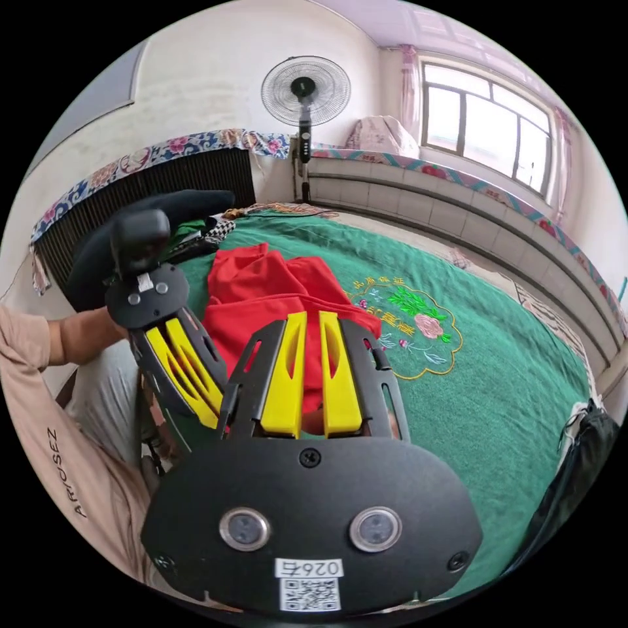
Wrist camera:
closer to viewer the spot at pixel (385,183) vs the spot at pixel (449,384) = the spot at pixel (449,384)
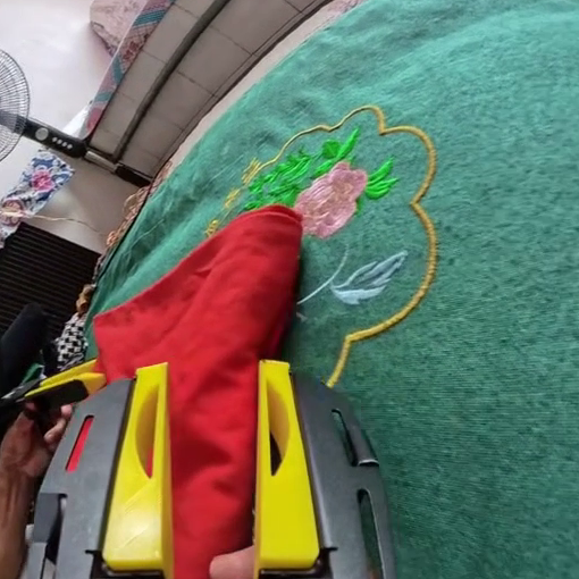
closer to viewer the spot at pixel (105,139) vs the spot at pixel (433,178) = the spot at pixel (433,178)
